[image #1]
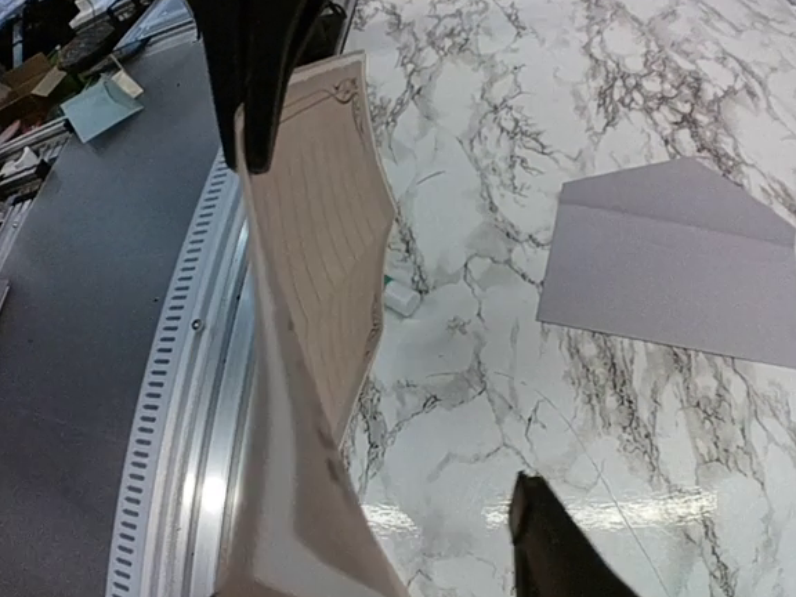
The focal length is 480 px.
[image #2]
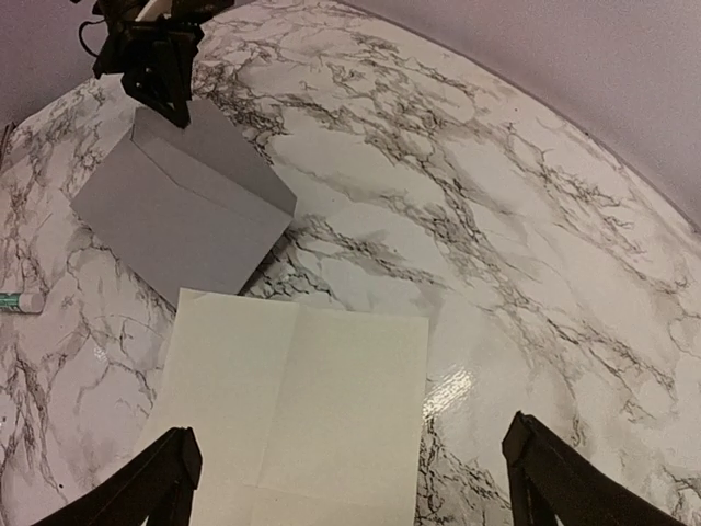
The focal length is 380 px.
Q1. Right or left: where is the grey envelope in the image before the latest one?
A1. Right

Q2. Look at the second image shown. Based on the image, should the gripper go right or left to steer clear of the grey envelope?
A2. Right

